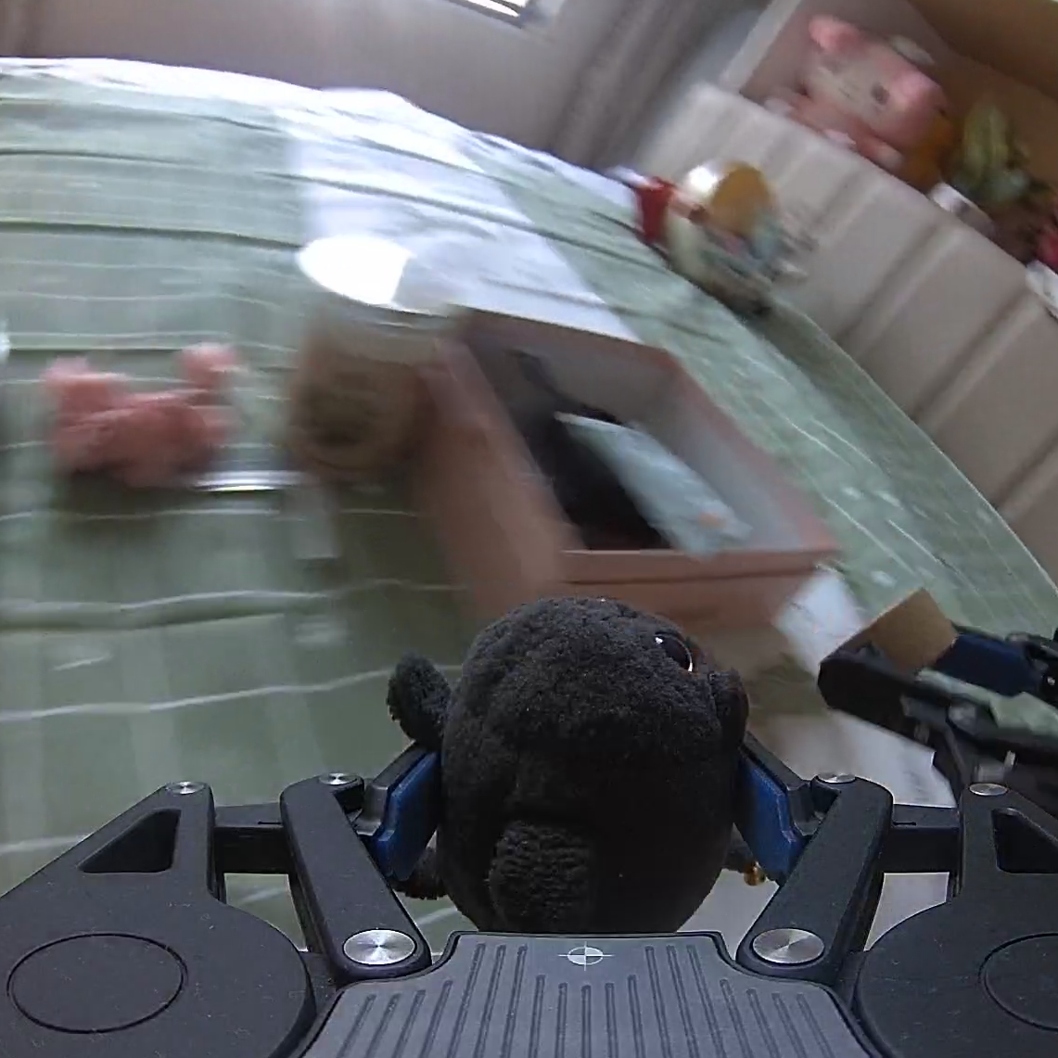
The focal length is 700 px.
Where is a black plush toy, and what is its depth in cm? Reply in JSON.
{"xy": [581, 764], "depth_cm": 10.7}
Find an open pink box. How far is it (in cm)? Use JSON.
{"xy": [674, 560], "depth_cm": 28.7}
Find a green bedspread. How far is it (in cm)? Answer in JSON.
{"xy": [71, 653], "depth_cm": 19.4}
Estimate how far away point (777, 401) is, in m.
0.707
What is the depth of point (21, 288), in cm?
28.9
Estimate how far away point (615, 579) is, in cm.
27.6
